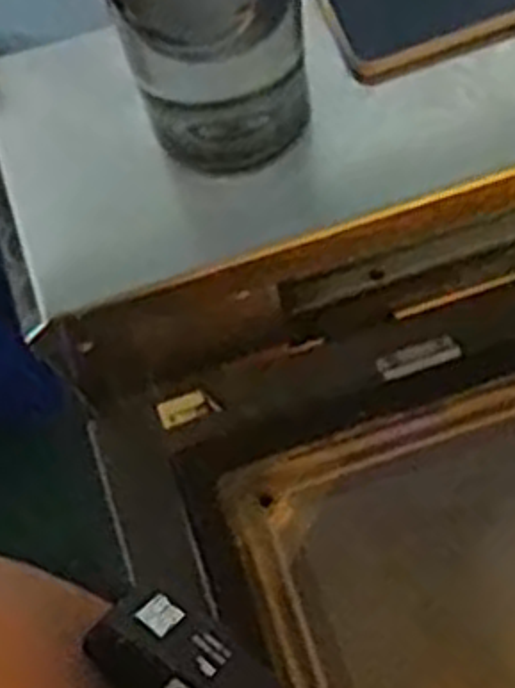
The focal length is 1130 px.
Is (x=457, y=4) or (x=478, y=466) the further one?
(x=478, y=466)

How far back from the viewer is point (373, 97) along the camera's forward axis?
2.125ft

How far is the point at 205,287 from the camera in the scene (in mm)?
643

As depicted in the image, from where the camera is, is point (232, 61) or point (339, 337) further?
point (339, 337)

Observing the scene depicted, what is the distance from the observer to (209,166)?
63.5cm

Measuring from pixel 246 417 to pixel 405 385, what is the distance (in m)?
0.102

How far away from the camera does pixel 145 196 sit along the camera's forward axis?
65.9 centimetres

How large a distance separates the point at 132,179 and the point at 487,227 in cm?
22.9

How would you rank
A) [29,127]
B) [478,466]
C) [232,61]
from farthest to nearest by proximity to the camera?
[478,466]
[29,127]
[232,61]

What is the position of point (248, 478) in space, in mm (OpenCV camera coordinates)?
(-5, 82, 696)

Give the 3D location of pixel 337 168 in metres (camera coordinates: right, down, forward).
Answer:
(0.048, -0.103, 0.663)

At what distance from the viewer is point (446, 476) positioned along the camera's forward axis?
3.052ft

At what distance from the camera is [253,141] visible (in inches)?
24.27

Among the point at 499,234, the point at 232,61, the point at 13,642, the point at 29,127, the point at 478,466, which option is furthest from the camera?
the point at 478,466

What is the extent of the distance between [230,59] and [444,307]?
0.228 meters

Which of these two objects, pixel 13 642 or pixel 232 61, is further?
pixel 232 61

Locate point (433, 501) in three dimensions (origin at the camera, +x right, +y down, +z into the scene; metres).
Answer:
(0.147, 0.132, 0.934)

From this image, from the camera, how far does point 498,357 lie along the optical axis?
0.704 m

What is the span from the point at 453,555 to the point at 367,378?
283 millimetres

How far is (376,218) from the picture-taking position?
24.61 inches

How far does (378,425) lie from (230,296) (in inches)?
5.12

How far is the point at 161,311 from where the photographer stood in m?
0.650

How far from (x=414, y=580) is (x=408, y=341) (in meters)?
0.294
